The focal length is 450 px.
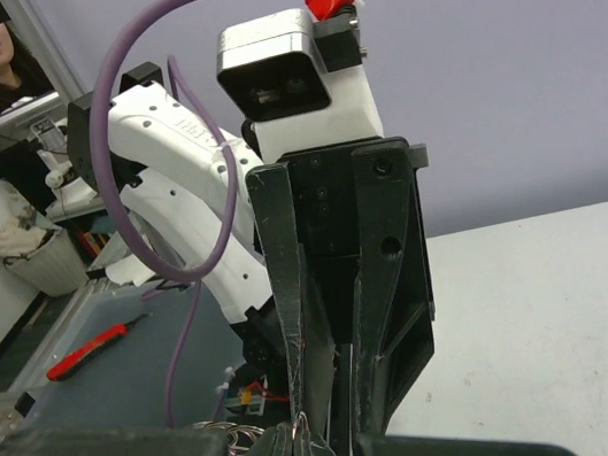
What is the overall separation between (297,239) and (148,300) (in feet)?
2.437

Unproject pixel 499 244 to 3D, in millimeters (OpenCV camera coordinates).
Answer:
(291, 24, 679)

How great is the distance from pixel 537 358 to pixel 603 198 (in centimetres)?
37.0

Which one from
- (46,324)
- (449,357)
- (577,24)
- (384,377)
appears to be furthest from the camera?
(46,324)

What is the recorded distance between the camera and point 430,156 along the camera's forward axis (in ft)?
2.349

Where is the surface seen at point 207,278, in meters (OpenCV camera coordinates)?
(-0.107, 0.056, 0.498)

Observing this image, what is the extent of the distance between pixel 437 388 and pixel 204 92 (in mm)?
518

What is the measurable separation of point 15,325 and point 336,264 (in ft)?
9.076

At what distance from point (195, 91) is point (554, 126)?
1.752 ft

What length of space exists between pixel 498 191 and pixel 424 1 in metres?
0.321

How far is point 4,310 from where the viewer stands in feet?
7.784

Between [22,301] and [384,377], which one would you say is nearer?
[384,377]

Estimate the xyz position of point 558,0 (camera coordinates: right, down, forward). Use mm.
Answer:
(320, -286, 577)

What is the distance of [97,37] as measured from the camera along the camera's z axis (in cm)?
63.6

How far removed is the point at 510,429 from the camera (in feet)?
1.484

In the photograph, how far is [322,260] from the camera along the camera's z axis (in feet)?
0.674

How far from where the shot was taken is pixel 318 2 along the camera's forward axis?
0.593 feet

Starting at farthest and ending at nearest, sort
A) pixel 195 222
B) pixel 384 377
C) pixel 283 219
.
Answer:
pixel 195 222
pixel 283 219
pixel 384 377

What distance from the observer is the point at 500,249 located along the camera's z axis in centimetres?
66.9

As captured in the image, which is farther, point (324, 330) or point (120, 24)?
point (120, 24)

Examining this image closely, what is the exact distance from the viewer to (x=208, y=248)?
1.572 feet

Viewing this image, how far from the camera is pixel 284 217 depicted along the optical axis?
190 mm

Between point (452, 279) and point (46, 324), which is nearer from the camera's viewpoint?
point (452, 279)
